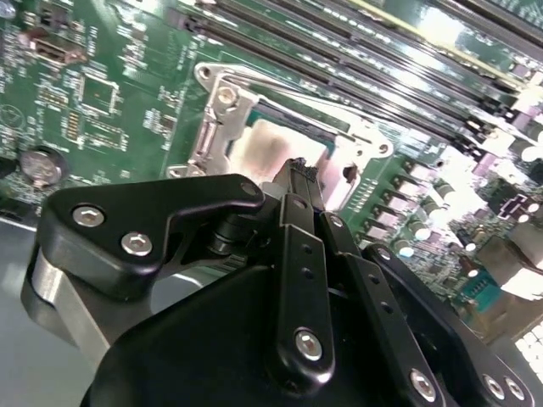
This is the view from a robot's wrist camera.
Query: Compute the norm of the vector from the point at <426, 28> to the cpu near <267, 147>.
Result: 8.5 cm
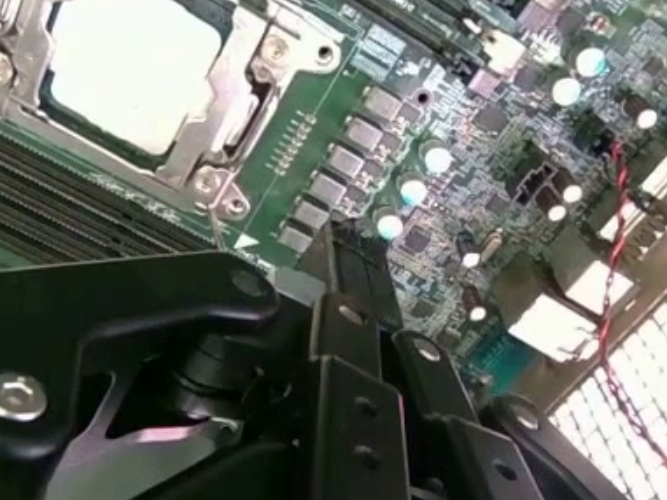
Query: Compute the norm of the vector from the point at <410, 72> to the cpu cover near <244, 84>.
Result: 4.9 cm
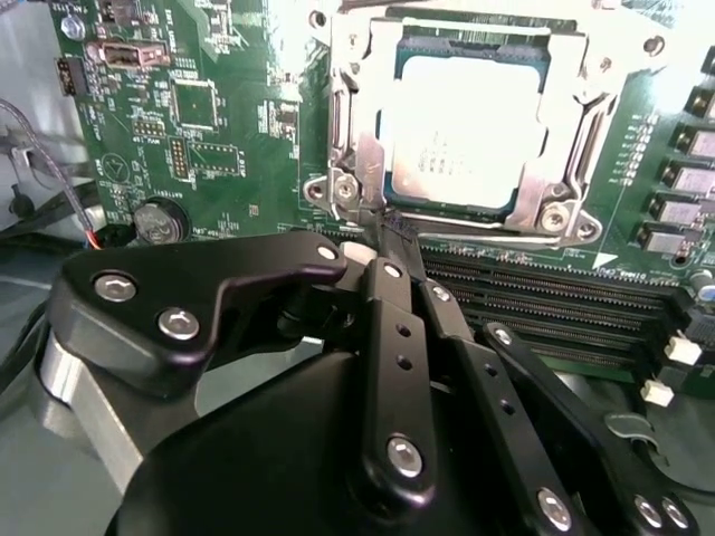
Query: Compute the norm of the vector from the point at <664, 369> to the thin metal lever near <523, 238>.
Result: 6.4 cm
